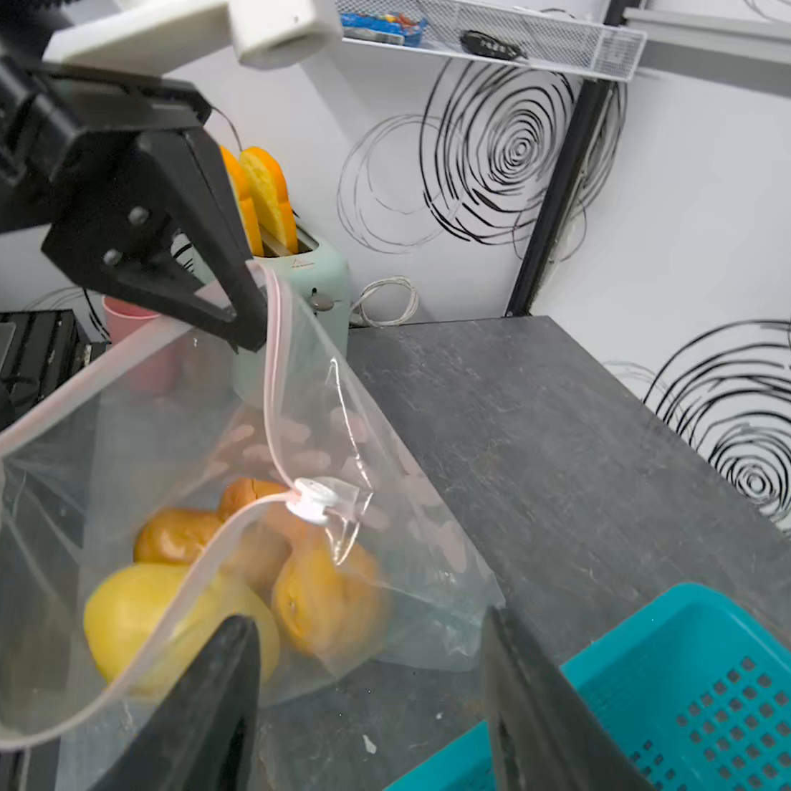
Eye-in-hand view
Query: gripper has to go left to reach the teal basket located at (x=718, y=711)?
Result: No
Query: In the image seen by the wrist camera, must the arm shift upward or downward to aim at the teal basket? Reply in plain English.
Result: To face the teal basket head-on, the arm should shift in its camera frame down.
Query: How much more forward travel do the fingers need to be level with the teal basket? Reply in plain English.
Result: Only counting the approach direction, the teal basket is forward of the fingertip plane by 5.2 inches.
